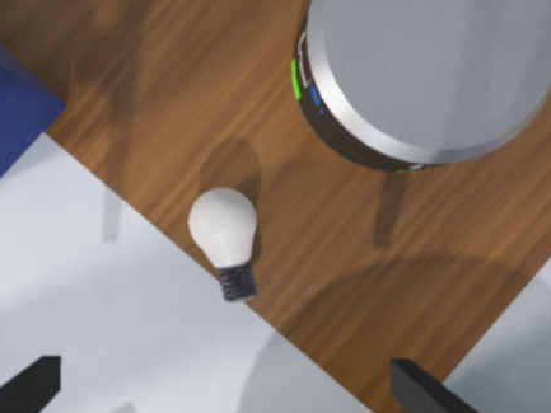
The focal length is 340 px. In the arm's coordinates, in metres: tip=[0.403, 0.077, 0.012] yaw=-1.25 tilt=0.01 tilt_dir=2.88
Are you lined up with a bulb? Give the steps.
Bulb: at (227, 239)
Spot straight below the gripper: (226, 331)
Error right in the image ~ 0.000 m
Error up in the image ~ 0.041 m
Image right, in the arm's axes = (cos(yaw), sin(yaw)) = (cos(-1.25), sin(-1.25)) = (0.315, -0.949)
Image up, in the arm's axes = (-sin(yaw), cos(yaw)) = (0.949, 0.315)
Move = error right * image right + error up * image up = 0.000 * (0.315, -0.949) + 0.041 * (0.949, 0.315) = (0.039, 0.013) m
Target = tip + move = (0.403, 0.077) + (0.039, 0.013) = (0.442, 0.090) m
Distance to move = sqrt(0.039**2 + 0.013**2) = 0.041 m
Lined up (within 0.02 m)? 0.041 >= 0.02, so no
